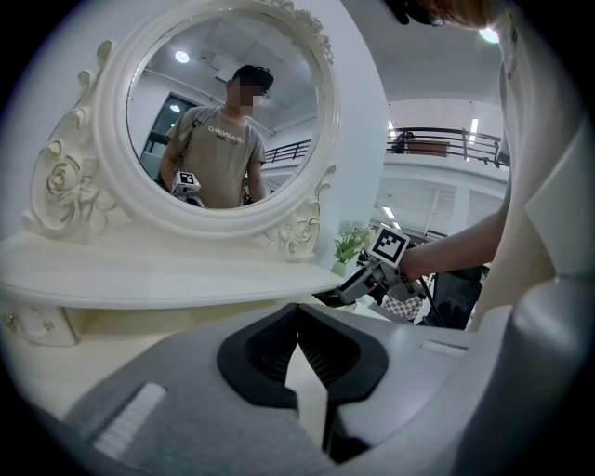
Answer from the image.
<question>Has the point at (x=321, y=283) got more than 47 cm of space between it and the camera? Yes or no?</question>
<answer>no</answer>
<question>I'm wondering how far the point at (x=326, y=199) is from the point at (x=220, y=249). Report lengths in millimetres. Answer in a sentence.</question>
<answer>The actual distance between the point at (x=220, y=249) and the point at (x=326, y=199) is close to 339 mm.</answer>
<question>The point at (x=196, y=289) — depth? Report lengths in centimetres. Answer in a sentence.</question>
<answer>From the lens, the point at (x=196, y=289) is about 15.7 cm away.</answer>
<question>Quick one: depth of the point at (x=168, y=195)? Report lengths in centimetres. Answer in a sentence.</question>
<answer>The z-distance from the camera to the point at (x=168, y=195) is 17.3 cm.</answer>
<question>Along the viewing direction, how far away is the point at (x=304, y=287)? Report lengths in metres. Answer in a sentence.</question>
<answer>The camera sees the point at (x=304, y=287) at a depth of 0.275 m.</answer>
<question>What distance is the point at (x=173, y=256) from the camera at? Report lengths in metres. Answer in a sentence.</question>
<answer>Measured from the camera, the point at (x=173, y=256) is 0.195 m away.</answer>
